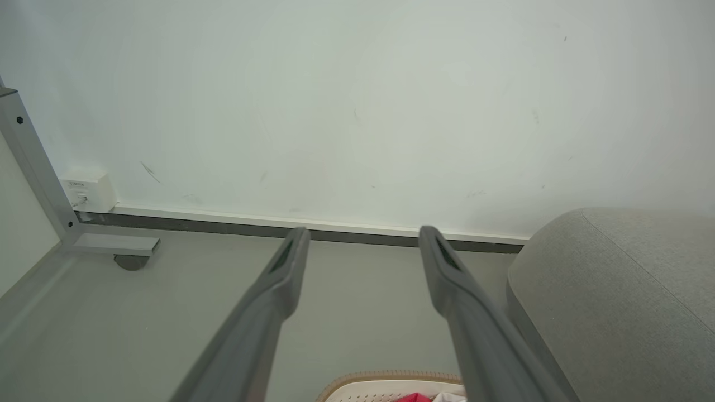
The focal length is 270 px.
[request] distance from camera to the surface at 466,200?
[reply] 28.7 inches
[request] Tell me how far into the scene the surface at 85,99 sits, measured from the camera.
[reply] 20.2 inches
[request] For my depth test, please say which of the surface at 76,341 and the surface at 618,73 is the farther object.
[reply] the surface at 618,73
[request] Please give distance of the surface at 409,198 from the surface at 532,209.
[reply] 14.6 inches
[request] what depth is the surface at 585,234 at
[reply] 18.3 inches
[request] Checking: how far is the surface at 409,198 from my camera right now?
[reply] 28.0 inches
